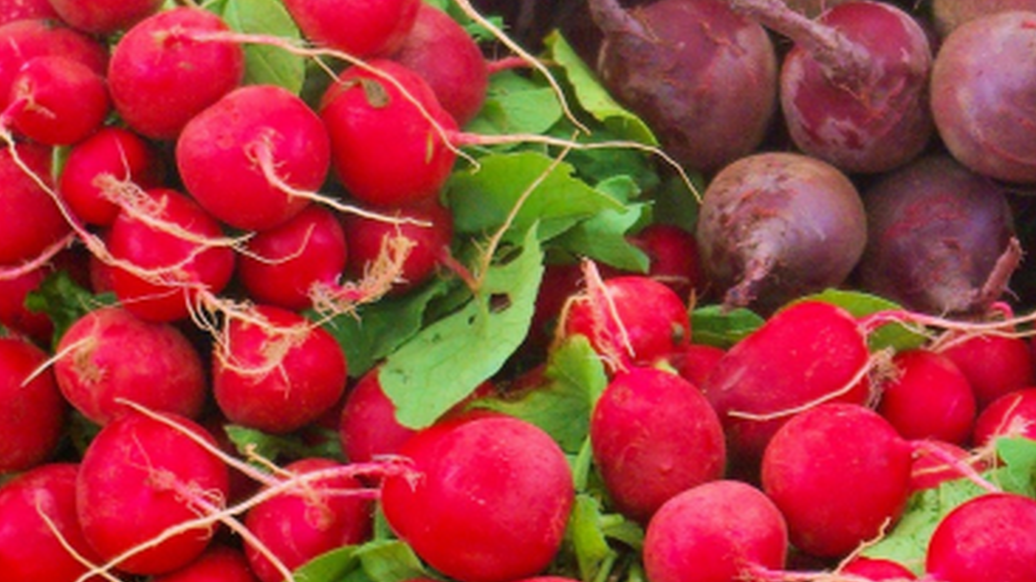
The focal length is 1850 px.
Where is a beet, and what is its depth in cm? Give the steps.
Position in the image: (935, 238)
Opposite edges: (868, 185), (1000, 289)
Apparent size = √((1000 - 868)² + (289 - 185)²) = 168 px
Real size ≈ 3.9 cm
Distance = focal length × real size / apparent size = 1850 × 3.9 / 168 = 42.9 cm
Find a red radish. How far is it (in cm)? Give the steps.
Position in the image: (481, 498)
Opposite edges: (379, 495), (574, 501)
Apparent size = √((574 - 379)² + (501 - 495)²) = 195 px
Real size ≈ 3.5 cm
Distance = focal length × real size / apparent size = 1850 × 3.5 / 195 = 33.2 cm
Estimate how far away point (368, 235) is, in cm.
37.5
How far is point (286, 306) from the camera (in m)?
0.368
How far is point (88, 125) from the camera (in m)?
0.364
